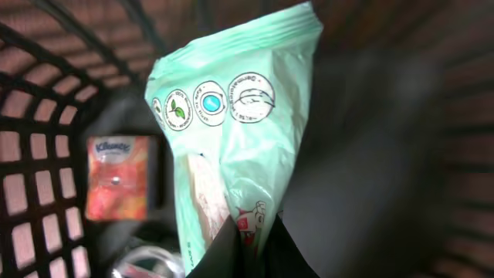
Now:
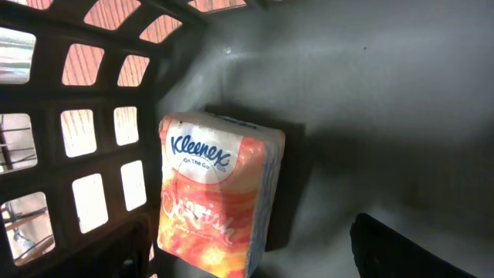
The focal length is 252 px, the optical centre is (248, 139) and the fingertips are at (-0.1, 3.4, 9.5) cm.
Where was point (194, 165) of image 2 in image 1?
[111, 155]
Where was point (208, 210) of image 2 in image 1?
[121, 175]
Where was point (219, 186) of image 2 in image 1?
[125, 162]
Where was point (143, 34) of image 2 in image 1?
[77, 96]
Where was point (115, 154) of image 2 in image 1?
[57, 161]
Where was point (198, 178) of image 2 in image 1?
[113, 161]
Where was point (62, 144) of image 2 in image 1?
[31, 150]
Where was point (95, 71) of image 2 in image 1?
[49, 113]
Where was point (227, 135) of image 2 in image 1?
[127, 137]
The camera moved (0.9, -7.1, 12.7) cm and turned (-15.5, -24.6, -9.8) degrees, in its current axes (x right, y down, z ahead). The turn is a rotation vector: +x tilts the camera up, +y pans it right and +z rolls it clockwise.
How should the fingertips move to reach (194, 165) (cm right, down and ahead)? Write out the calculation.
Same point in image 1: (111, 155)
Lens distortion: small
Corrected for the turn = (111, 155) rotated by (15.5, 24.6, 9.8) degrees = (234, 75)
Shift in y = 75 - 165 = -90 px
Pixels from centre = 75 - 139 = -64 px
Depth = (focal length · move down - pixels from centre · move ahead) / shift = (252 · (-7.1) - (-64) · 12.7) / (-90) = (-1789.2 - (-812.8)) / (-90) = -976.4 / (-90) = 10.8 cm
Right of the camera = (x - centre x) · depth / focal length = (194 - 248) · 10.8 / 252 = -2.3 cm
Down from the camera = (y - centre y) · depth / focal length = (165 - 139) · 10.8 / 252 = 1.1 cm
Offset = (right, down, depth) - fingertips = (-2.3, 1.1, 10.8) - (-0.1, 3.4, 9.5) = (-2.2, -2.3, 1.3) cm
Between the fingers? no
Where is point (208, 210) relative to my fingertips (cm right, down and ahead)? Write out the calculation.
Same point in image 1: (121, 175)
Lens distortion: small
Corrected for the turn = (121, 175) rotated by (15.5, 24.6, 9.8) degrees = (240, 94)
Shift in y = 94 - 210 = -116 px
Pixels from centre = 94 - 139 = -45 px
Depth = (focal length · move down - pixels from centre · move ahead) / shift = (252 · (-7.1) - (-45) · 12.7) / (-116) = (-1789.2 - (-571.5)) / (-116) = -1217.7 / (-116) = 10.5 cm
Right of the camera = (x - centre x) · depth / focal length = (208 - 248) · 10.5 / 252 = -1.7 cm
Down from the camera = (y - centre y) · depth / focal length = (210 - 139) · 10.5 / 252 = 3.0 cm
Offset = (right, down, depth) - fingertips = (-1.7, 3.0, 10.5) - (-0.1, 3.4, 9.5) = (-1.6, -0.4, 1.0) cm
Between the fingers? maybe
